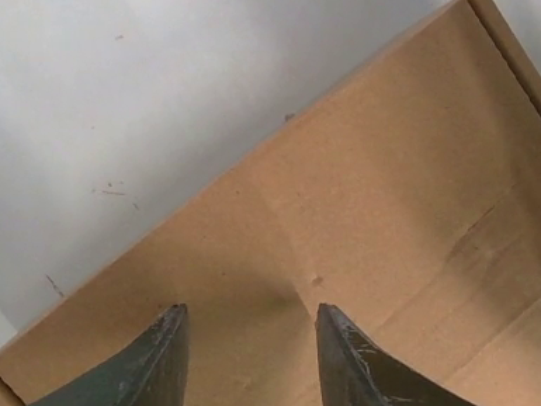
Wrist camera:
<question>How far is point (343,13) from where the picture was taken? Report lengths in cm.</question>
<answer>20.7</answer>
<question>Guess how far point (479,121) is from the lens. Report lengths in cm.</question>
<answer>16.4</answer>
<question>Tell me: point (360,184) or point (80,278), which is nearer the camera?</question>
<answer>point (360,184)</answer>
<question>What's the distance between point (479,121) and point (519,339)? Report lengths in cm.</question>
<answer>6.9</answer>
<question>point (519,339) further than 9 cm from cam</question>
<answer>yep</answer>
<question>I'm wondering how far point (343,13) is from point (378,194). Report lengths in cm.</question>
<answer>8.4</answer>
